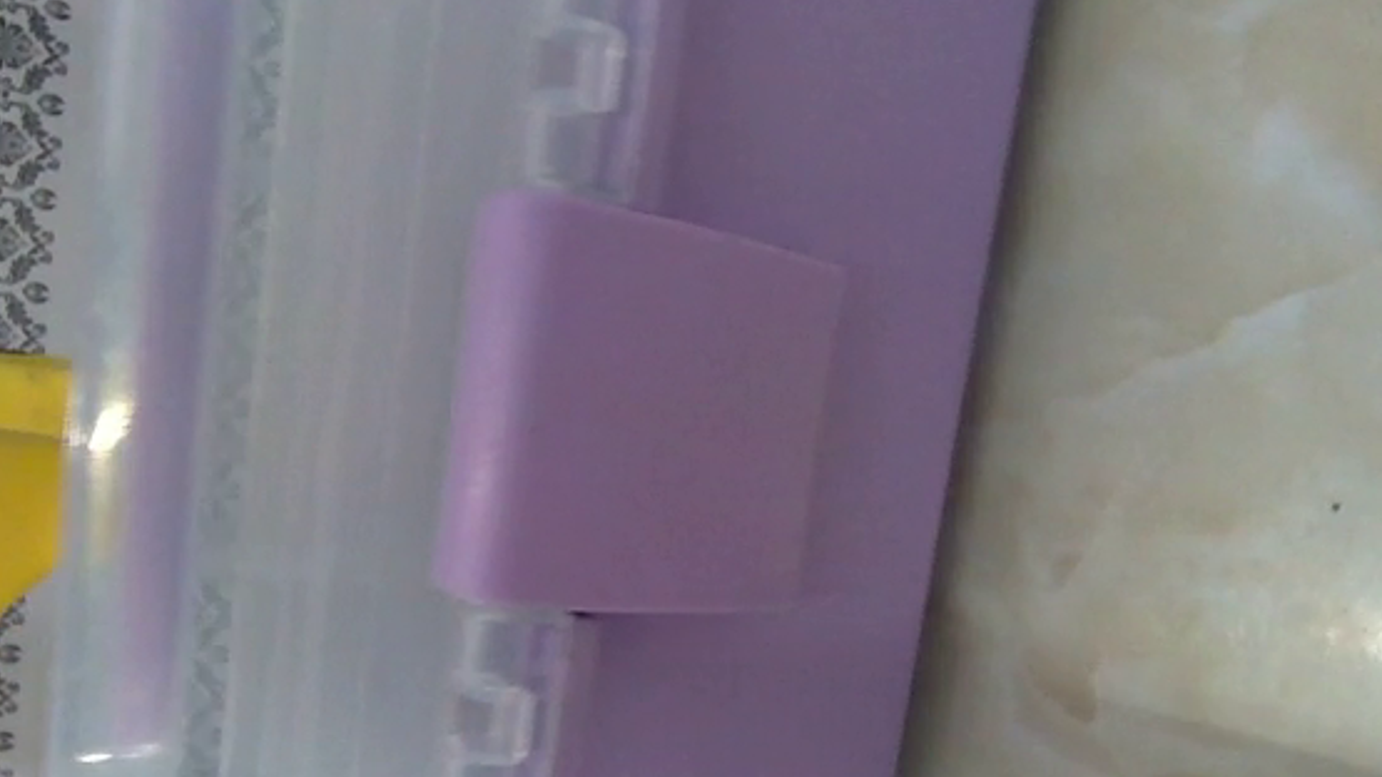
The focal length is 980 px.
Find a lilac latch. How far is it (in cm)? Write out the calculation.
Pixel: (636, 404)
Edge pixels: (606, 610), (666, 219)
Size in pixels = √((666 − 606)² + (610 − 219)²) = 396 px
Actual size ≈ 4.5 cm
Depth = focal length × actual size / size in pixels = 980 × 4.5 / 396 = 11.1 cm
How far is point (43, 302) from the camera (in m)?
0.627
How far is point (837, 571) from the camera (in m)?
0.139
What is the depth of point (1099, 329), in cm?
14.6
